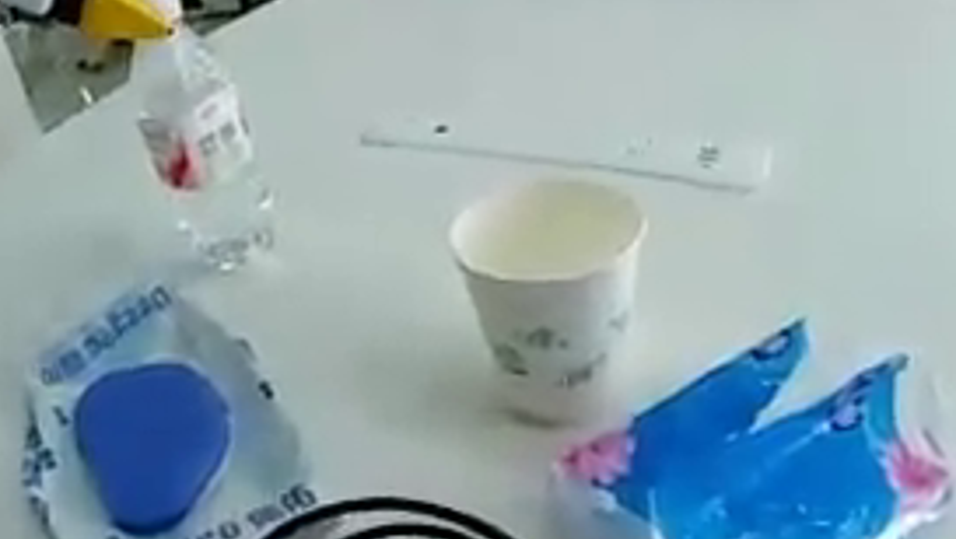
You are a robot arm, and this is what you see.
Teleop here, how wide is the paper cup seen at column 544, row 250 so I can set the jaws?
=> 2.5 inches
Range to the small blue packet seen at column 723, row 516?
=> 9.1 inches
What's the range from the camera to the bottle seen at column 187, row 96?
=> 15.3 inches
How far away does the paper cup seen at column 544, row 250 sit from the point where this was shot?
=> 11.6 inches
